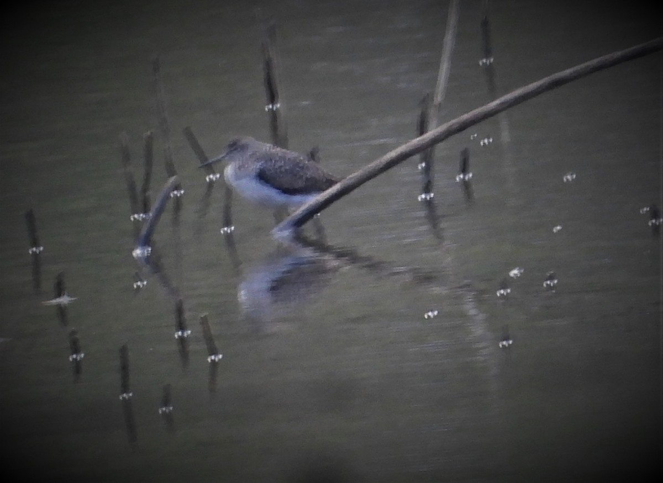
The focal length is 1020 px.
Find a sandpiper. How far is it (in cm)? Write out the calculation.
Position in the image: (272, 174)
Edge pixels: (209, 160), (332, 185)
Size in pixels = √((332 - 209)² + (185 - 160)²) = 126 px
Physical size ≈ 19.5 cm
Depth = focal length × physical size / size in pixels = 1020 × 19.5 / 126 = 157.9 cm
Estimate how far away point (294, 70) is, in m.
1.59
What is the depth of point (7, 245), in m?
1.56
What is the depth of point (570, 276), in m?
1.49
